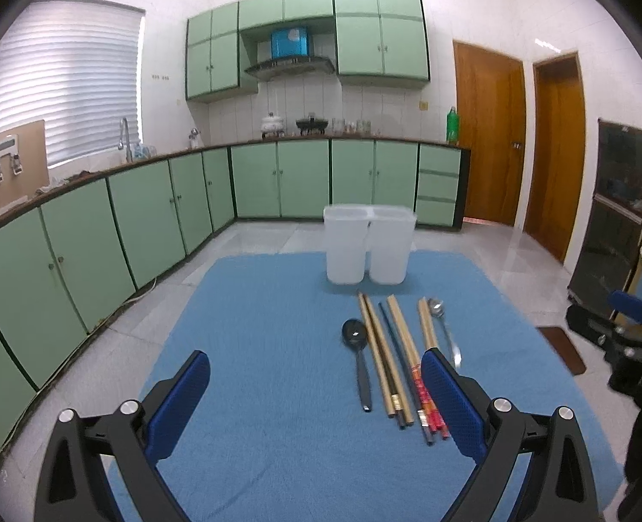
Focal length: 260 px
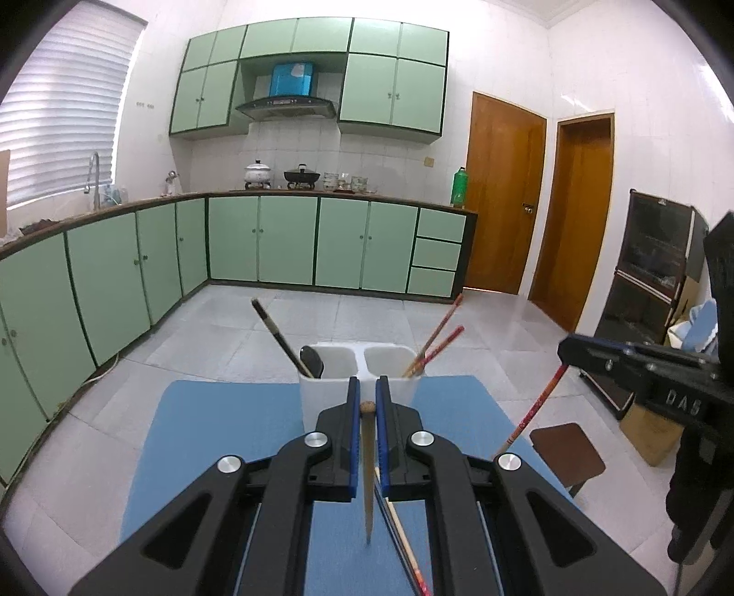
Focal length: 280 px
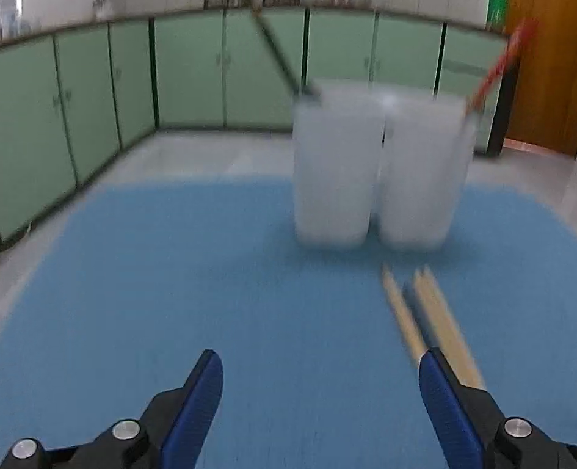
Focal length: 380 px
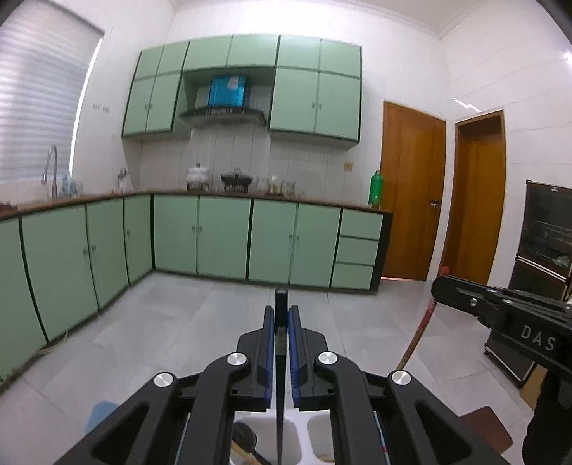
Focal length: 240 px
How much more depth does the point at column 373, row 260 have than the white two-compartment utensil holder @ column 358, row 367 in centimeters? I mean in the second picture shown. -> 176.7 cm
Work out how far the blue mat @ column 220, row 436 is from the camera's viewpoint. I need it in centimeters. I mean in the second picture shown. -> 32.5 cm
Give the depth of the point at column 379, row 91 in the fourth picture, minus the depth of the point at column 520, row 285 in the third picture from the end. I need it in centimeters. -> -59.6 cm
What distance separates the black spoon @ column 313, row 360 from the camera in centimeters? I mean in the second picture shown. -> 34.1 cm
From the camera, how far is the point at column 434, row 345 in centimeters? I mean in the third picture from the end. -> 162.5 cm
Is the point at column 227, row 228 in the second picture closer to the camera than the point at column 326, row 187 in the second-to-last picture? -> no
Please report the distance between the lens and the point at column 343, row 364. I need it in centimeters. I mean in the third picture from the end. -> 35.2 cm
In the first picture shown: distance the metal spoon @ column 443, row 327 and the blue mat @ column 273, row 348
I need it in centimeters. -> 23.8 cm
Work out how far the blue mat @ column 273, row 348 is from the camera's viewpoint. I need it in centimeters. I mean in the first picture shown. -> 31.2 cm
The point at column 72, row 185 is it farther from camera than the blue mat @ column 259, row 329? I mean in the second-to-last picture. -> yes
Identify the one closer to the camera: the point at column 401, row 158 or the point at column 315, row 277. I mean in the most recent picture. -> the point at column 315, row 277
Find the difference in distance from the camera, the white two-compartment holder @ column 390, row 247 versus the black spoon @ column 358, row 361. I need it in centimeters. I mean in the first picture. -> 13.0 cm
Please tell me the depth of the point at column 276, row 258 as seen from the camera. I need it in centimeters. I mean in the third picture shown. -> 30.0 cm
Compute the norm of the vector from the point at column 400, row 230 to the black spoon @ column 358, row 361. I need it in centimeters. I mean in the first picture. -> 21.5 cm
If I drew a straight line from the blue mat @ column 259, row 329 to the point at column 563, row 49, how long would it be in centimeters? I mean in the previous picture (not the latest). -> 290.5 cm
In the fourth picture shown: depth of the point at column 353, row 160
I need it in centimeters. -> 233.6 cm
